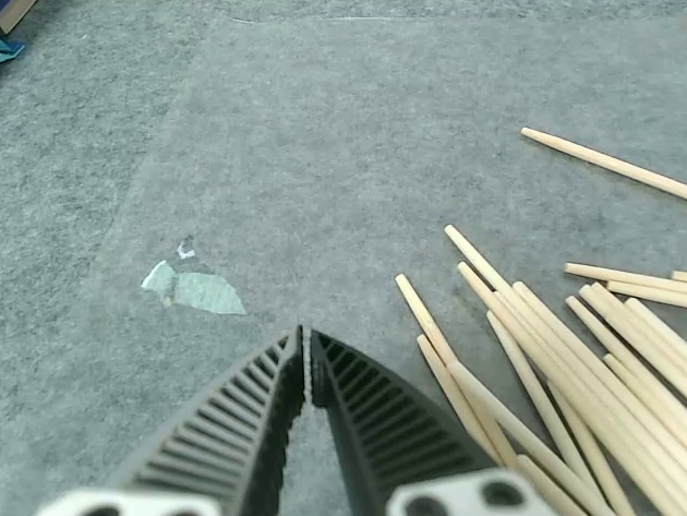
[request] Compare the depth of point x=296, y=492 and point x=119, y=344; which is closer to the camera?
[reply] point x=296, y=492
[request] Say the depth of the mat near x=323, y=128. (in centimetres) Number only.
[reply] 28.1
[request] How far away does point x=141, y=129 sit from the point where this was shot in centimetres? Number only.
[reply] 29.7
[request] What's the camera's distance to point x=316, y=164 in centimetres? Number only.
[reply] 26.7
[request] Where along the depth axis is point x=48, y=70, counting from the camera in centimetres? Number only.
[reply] 34.0
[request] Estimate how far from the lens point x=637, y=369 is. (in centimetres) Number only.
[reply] 18.6
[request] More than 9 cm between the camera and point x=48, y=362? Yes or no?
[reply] Yes.
